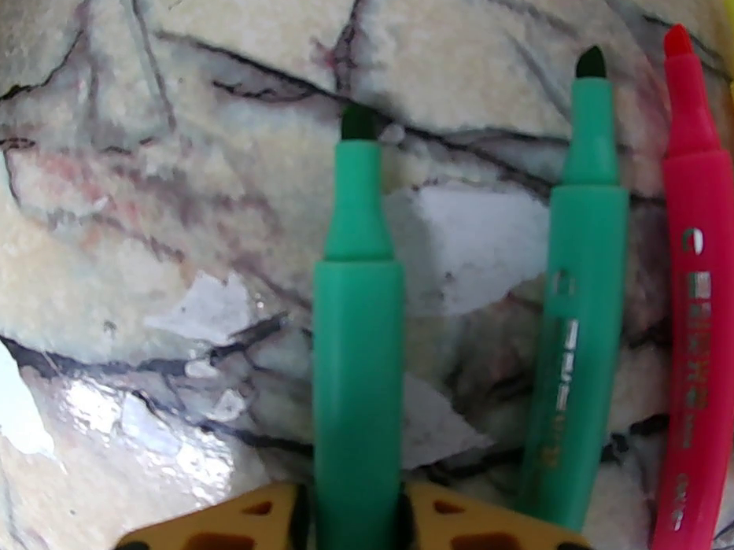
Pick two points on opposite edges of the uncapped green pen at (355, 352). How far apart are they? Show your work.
True size ≈ 1.4 cm
Edge pixels: (312, 352), (403, 352)
Size in the image = 403 - 312 = 91 px
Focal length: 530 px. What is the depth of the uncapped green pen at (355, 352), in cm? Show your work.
Depth = focal length · true size / size in the image = 530 · 1.4 / 91 = 8.2 cm
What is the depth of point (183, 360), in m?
0.097
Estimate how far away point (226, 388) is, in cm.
9.6
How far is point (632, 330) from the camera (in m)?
0.092
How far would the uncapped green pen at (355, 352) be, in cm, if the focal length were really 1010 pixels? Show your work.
Depth = focal length · true size / size in the image = 1010 · 1.4 / 91 = 15.5 cm
